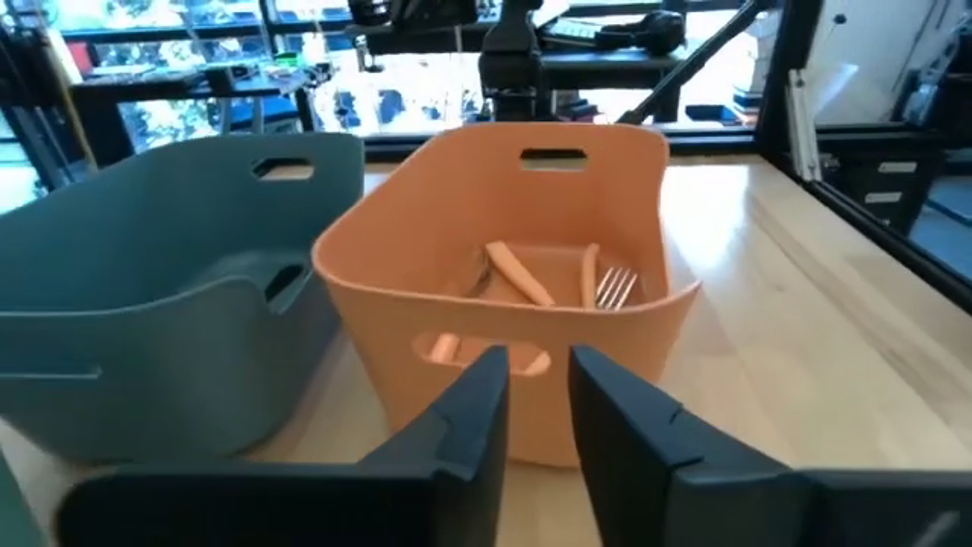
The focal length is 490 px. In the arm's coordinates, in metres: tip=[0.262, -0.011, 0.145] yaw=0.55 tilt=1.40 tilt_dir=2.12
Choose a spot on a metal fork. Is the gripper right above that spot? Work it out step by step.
Metal fork: pixel (615, 286)
Going straight down, the gripper lands: below the image
Offset right in the image ≈ 0.092 m
Offset up in the image ≈ 0.271 m
Image right, in the arm's axes = (cos(yaw), sin(yaw)) = (cos(0.55), sin(0.55)) = (0.853, 0.523)
Image up, in the arm's axes = (-sin(yaw), cos(yaw)) = (-0.523, 0.853)
Move = offset right · image right + offset up · image up = 0.092 · (0.853, 0.523) + 0.271 · (-0.523, 0.853) = (-0.063, 0.279) m
New position = tip + move = (0.262, -0.011) + (-0.063, 0.279) = (0.199, 0.268) m
Length of the move = √((-0.063)² + 0.279²) = 0.286 m
Lined up (within 0.02 m)? 0.286 ≥ 0.02, so no
